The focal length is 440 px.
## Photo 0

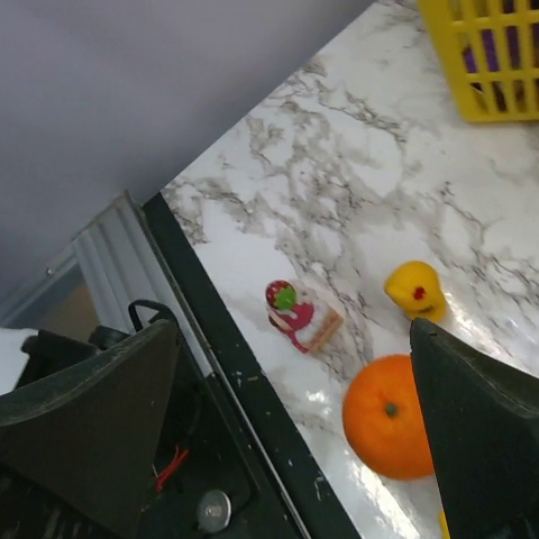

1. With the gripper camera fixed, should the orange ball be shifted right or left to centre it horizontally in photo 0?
Left.
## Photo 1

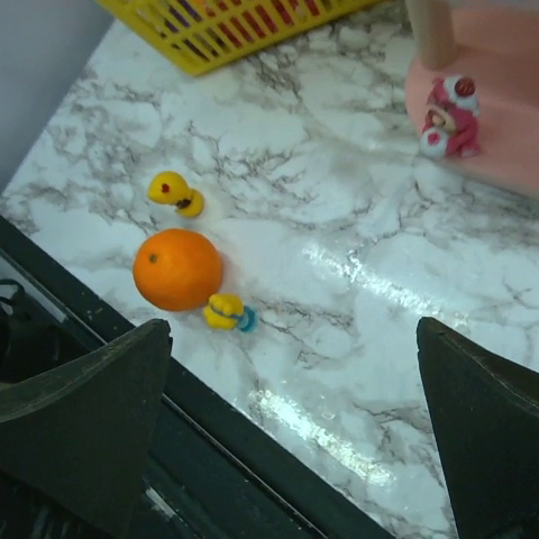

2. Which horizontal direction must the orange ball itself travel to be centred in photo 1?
Right.
